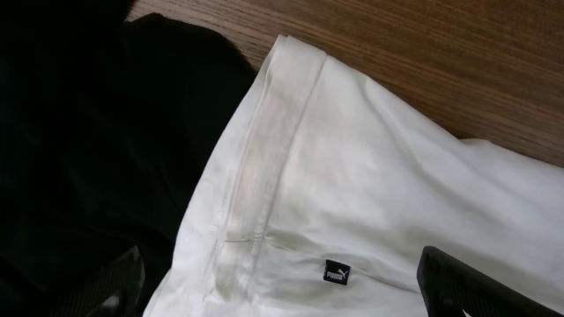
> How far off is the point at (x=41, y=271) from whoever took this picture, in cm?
Roughly 19.2 cm from the viewpoint.
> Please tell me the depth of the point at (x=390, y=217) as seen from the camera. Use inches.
7.6 in or so.
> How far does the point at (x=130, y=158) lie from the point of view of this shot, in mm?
Close to 167 mm.
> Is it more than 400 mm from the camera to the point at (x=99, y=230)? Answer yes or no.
No.
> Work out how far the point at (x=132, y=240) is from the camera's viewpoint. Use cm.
18.8 cm.
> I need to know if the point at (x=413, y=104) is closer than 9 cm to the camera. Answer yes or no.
No.
